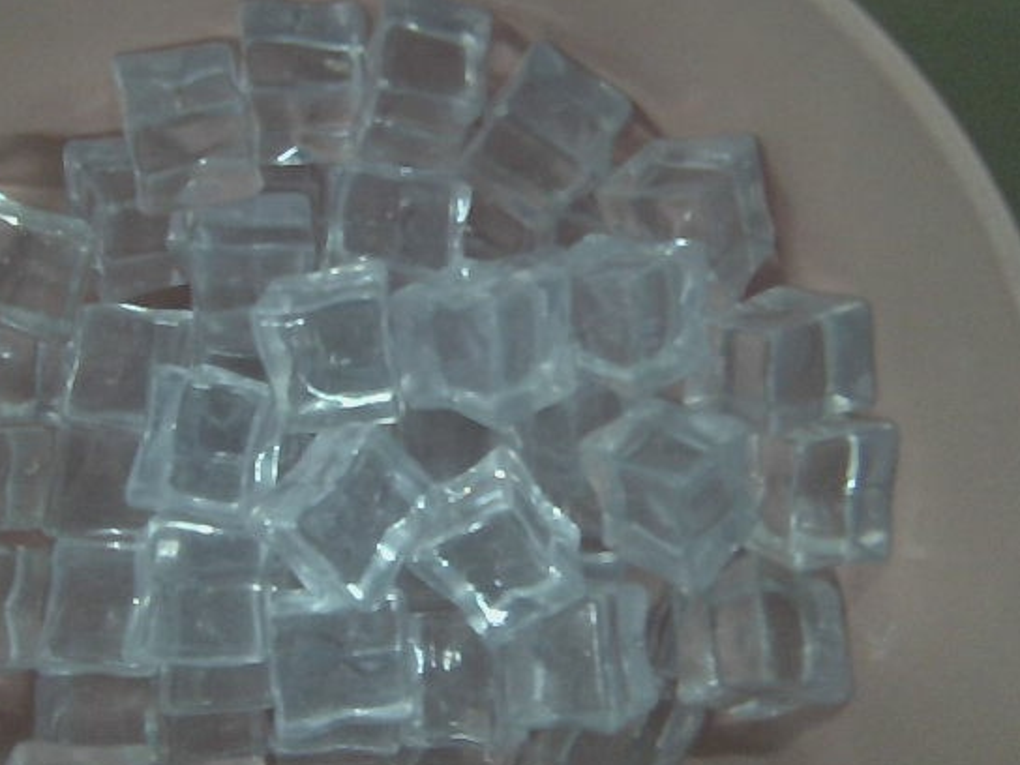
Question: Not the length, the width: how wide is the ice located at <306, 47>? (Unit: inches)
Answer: Somewhere near 0.8 inches.

